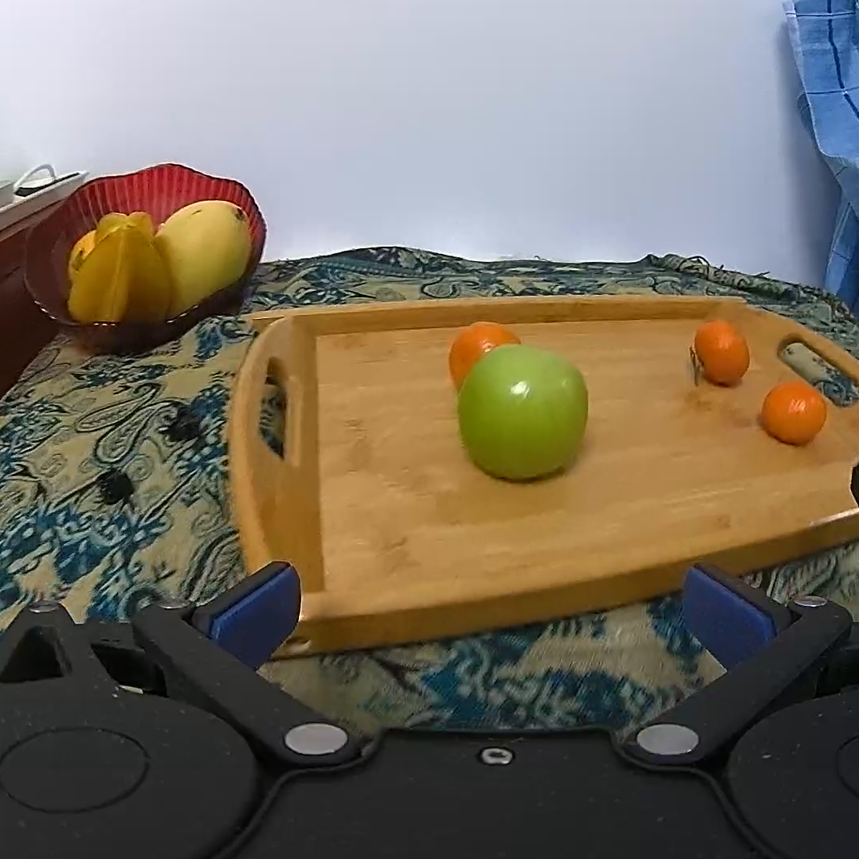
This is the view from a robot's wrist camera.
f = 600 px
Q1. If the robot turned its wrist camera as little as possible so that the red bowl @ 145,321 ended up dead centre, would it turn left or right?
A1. left

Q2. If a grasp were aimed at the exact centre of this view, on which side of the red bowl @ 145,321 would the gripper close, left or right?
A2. right

